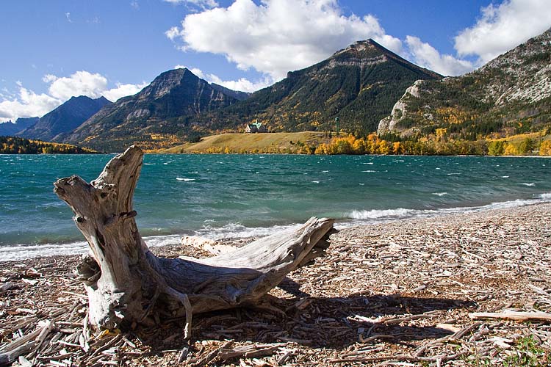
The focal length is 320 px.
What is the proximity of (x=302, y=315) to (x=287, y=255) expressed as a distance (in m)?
0.99

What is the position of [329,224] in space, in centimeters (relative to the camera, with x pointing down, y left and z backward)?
(74, -96, -571)

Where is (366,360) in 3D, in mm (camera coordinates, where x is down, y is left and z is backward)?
(2211, -1140, -3990)

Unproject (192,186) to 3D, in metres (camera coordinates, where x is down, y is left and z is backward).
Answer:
(0.33, 10.73, -41.22)

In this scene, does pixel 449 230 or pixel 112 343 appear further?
pixel 449 230

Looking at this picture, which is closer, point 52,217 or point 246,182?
point 52,217

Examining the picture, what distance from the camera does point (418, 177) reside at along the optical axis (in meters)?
50.2

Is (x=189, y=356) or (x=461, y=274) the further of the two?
(x=461, y=274)

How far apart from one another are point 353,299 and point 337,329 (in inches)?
49.2

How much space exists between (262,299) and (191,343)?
146 centimetres

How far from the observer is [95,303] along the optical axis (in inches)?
176

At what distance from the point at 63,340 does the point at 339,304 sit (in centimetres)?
426

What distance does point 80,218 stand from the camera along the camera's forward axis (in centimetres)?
403

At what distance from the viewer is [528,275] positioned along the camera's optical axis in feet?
22.7

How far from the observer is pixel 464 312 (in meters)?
5.23

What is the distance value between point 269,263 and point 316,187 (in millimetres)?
33318

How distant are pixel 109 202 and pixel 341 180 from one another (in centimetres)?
4395

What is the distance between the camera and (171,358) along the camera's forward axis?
4.05 metres

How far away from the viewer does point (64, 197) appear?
3947mm

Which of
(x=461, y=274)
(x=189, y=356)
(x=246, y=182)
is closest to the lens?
(x=189, y=356)

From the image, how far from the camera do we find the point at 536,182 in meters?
43.5

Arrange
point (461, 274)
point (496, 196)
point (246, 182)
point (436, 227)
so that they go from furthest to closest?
point (246, 182)
point (496, 196)
point (436, 227)
point (461, 274)

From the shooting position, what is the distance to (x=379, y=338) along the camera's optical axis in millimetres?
4555
